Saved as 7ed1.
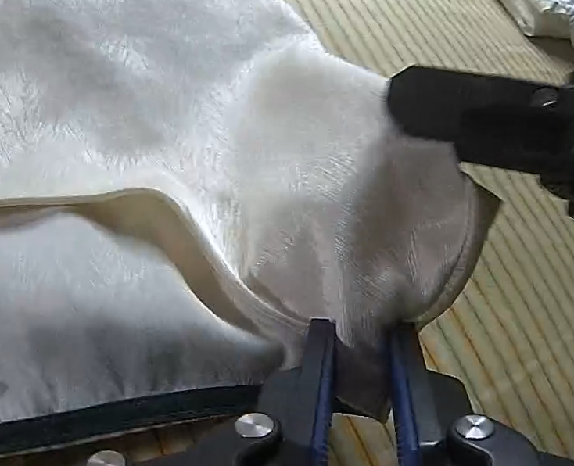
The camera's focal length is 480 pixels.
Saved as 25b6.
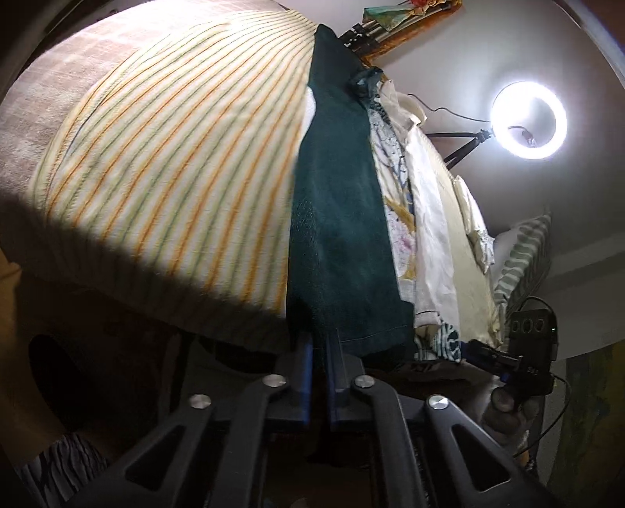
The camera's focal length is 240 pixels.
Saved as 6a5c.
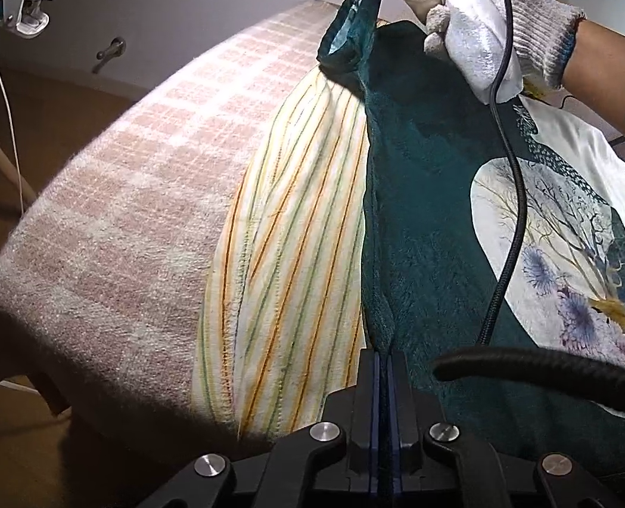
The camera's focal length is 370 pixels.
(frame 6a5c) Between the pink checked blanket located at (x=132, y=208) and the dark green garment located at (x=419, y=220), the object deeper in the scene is the dark green garment.
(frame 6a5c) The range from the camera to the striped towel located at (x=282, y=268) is 7.0 in.
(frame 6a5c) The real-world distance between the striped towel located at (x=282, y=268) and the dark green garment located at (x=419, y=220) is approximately 3.8 in.
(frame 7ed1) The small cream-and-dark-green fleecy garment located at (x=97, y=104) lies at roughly 6.2 in from the camera.
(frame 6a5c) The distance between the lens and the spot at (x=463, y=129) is 12.8 in.
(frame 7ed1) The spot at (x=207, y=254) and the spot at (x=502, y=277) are 4.9 in apart.
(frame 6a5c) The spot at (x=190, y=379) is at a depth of 5.5 in.
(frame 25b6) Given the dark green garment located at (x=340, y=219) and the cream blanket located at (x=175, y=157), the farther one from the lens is the dark green garment.
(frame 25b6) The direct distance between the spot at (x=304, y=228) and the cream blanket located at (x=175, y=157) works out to 3.2 in.
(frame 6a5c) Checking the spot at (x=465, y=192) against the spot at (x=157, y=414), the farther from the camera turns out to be the spot at (x=465, y=192).
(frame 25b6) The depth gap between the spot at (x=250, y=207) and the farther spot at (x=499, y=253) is 29.2 in.
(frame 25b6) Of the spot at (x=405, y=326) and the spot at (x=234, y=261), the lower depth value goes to the spot at (x=234, y=261).
